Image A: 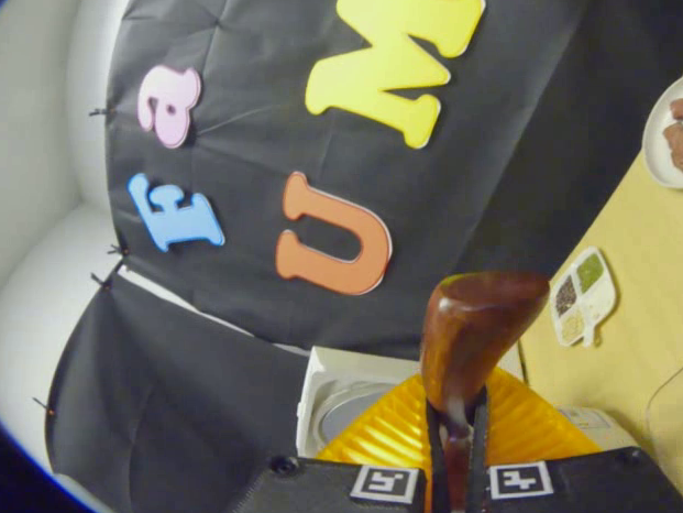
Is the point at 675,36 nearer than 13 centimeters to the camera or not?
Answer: no
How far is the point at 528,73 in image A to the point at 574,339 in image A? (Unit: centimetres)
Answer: approx 53.4 centimeters
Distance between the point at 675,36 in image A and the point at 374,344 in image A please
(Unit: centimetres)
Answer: Close to 104.9 centimeters.
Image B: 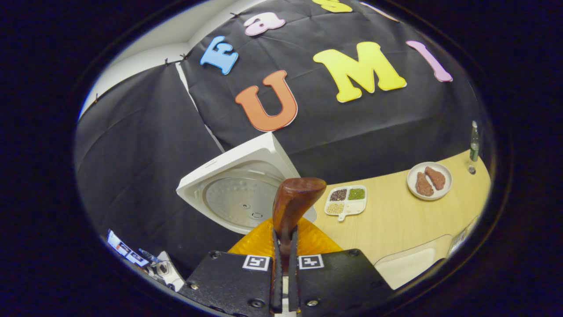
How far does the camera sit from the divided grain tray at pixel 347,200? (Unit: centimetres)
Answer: About 47.0 centimeters.
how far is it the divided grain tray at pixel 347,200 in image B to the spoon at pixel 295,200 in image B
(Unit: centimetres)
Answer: I'd say 47.3 centimeters.
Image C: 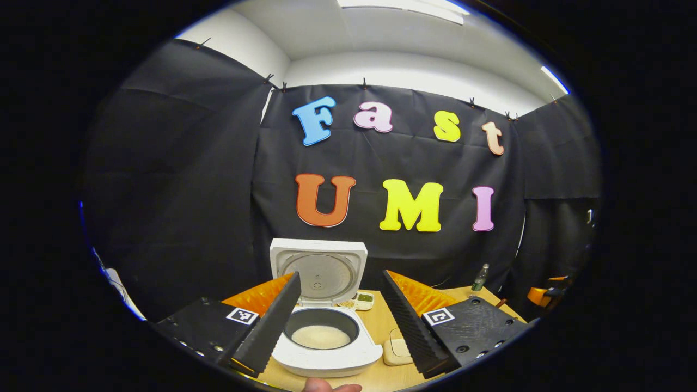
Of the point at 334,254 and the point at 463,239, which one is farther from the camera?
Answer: Probably the point at 463,239.
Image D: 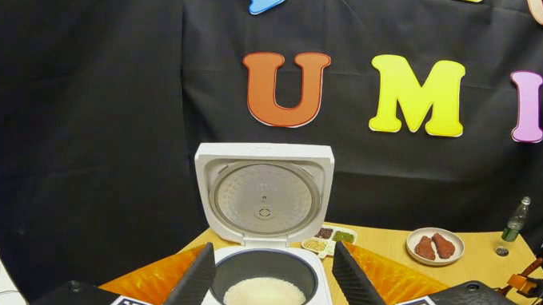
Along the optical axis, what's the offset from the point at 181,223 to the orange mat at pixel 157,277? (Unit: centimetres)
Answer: My estimate is -91.7 centimeters.
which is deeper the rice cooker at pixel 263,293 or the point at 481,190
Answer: The point at 481,190, by depth.
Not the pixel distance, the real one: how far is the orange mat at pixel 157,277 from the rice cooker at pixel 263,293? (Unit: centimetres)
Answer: 43.5 centimeters or so.
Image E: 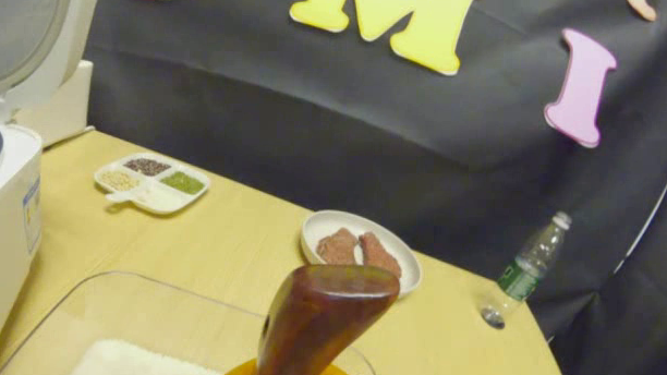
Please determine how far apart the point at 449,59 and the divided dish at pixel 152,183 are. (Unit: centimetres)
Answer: Somewhere around 60.4 centimeters.
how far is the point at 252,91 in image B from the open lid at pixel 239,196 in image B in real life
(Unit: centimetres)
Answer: Estimated: 60.8 centimeters.
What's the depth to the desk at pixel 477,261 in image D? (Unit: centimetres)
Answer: Estimated at 49.3 centimeters.
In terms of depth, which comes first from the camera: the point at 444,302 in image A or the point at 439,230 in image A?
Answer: The point at 444,302 in image A sits closer.
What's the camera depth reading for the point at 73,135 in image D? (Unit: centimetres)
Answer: About 63.3 centimeters from the camera.
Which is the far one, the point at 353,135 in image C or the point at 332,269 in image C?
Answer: The point at 353,135 in image C is further.
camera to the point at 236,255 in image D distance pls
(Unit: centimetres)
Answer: Roughly 46.4 centimeters from the viewpoint.
